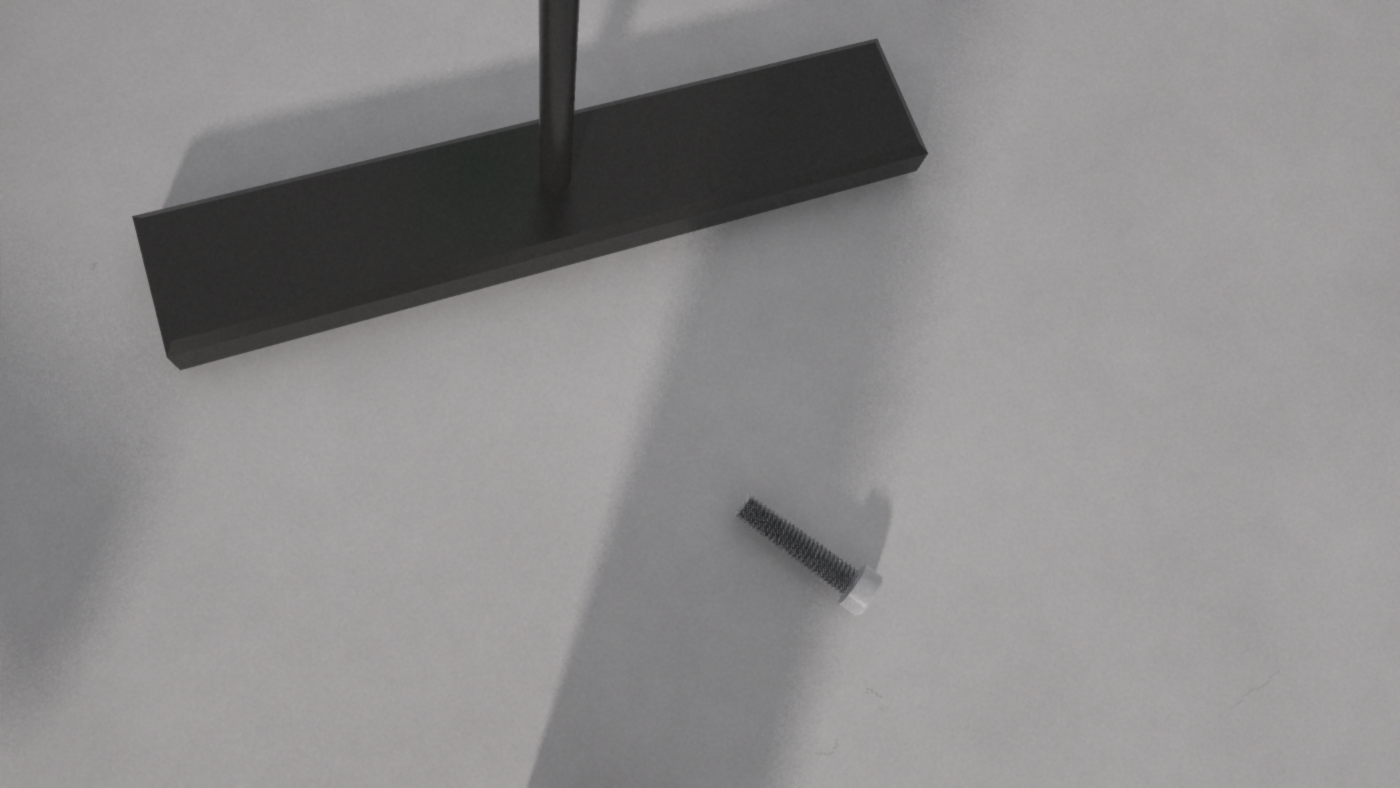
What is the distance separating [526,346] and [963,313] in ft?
0.312

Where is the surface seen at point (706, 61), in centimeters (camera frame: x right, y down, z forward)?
(0.1, -7.6, 25.2)

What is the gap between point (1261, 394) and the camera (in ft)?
0.807

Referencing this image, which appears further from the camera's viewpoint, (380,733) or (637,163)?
(637,163)

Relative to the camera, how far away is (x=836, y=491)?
226mm

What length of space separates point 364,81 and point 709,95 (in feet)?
0.245

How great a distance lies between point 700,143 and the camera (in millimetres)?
232

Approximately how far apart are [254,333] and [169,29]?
7.7 centimetres

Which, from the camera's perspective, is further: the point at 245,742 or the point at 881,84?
the point at 881,84

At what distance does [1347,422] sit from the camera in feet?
0.810

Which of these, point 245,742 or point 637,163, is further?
point 637,163

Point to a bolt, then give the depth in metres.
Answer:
(815,557), 0.215 metres

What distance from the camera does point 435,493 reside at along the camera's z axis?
215 mm

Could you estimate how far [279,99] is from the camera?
23.5 centimetres

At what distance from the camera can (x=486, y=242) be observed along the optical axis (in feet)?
0.717

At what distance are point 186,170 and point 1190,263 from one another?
221 mm

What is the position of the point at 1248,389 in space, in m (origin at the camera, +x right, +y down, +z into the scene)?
(0.122, -0.001, 0.246)

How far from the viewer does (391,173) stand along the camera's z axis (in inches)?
8.67
